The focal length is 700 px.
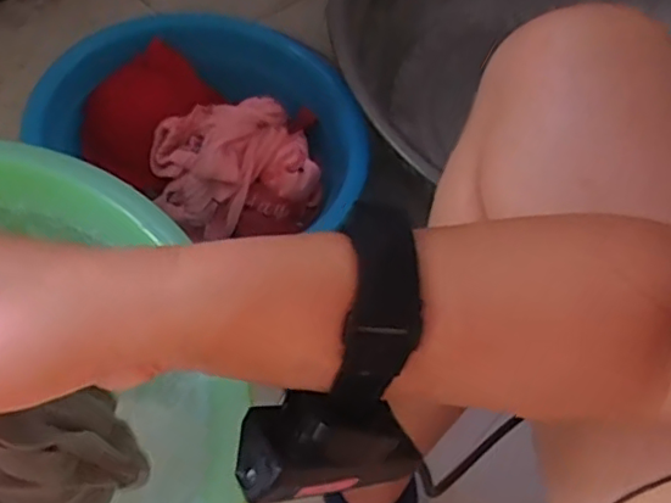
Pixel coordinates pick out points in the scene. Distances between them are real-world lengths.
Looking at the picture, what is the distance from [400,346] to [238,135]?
0.58m

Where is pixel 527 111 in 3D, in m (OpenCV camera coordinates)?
(0.119, -0.087, 0.444)

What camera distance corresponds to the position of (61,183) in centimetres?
58.5

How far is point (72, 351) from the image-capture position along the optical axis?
0.692ft

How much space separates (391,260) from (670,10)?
2.658 ft

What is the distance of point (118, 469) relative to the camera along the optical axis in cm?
41.7

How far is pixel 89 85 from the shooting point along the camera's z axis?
0.77 meters

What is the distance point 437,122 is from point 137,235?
1.692ft

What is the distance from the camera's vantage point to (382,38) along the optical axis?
3.241 feet

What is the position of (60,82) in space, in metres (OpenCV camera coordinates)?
(-0.301, -0.185, 0.751)

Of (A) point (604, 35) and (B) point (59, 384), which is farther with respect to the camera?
(A) point (604, 35)

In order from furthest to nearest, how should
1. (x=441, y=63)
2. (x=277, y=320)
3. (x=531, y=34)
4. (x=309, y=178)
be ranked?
(x=441, y=63) → (x=309, y=178) → (x=531, y=34) → (x=277, y=320)

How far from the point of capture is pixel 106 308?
0.703ft

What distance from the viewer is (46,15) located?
0.99 metres

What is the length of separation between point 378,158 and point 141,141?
0.908 feet

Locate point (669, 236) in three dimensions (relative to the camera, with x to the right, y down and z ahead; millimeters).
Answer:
(129, -6, 280)

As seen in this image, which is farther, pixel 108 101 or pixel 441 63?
pixel 441 63

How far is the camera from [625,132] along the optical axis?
17.80 inches

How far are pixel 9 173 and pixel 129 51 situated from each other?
268 mm

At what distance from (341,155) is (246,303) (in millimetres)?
635

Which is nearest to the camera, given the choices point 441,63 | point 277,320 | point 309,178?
point 277,320

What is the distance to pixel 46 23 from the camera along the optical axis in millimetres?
985
